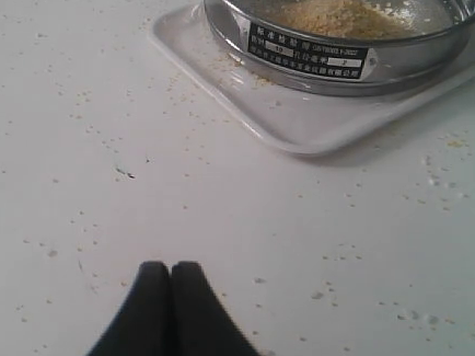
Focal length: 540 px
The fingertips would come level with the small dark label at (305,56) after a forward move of 9.4 inches.
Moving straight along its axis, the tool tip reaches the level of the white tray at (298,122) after 9.1 inches.
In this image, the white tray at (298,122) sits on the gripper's right.
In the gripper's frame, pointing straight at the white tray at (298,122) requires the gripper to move down.
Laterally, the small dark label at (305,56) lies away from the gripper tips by 3.5 inches to the right.
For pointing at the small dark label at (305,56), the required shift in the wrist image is up.
